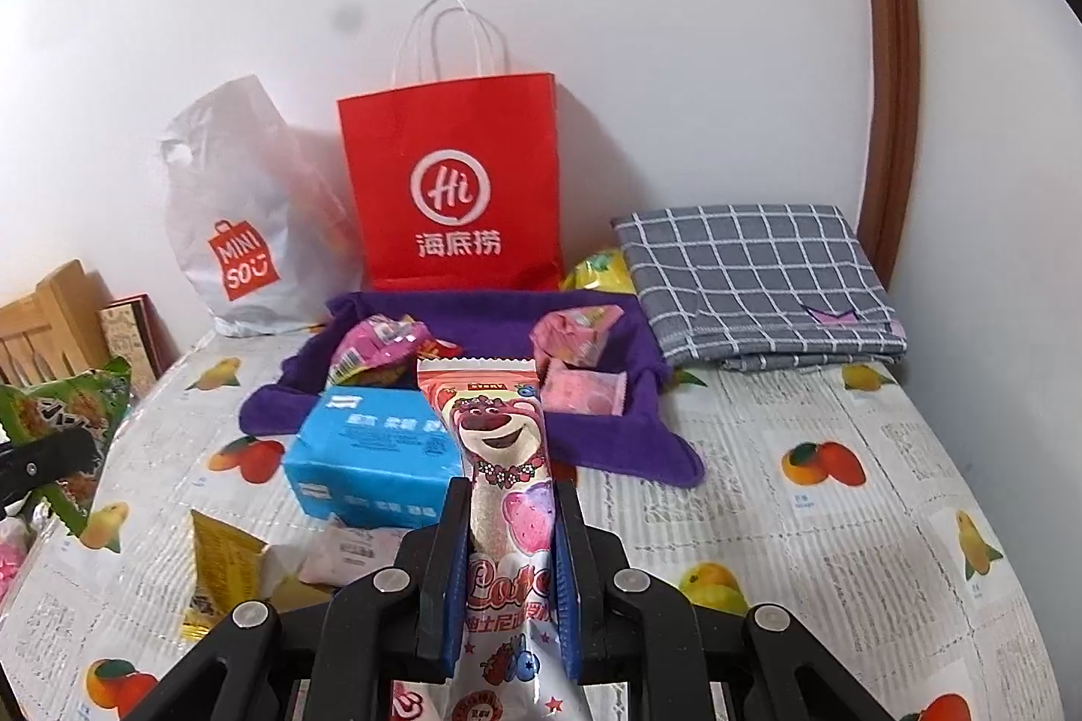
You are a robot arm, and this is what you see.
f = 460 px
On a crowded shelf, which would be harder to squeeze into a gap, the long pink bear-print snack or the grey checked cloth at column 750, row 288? the grey checked cloth
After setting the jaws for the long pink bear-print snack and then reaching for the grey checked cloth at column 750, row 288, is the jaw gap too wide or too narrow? too narrow
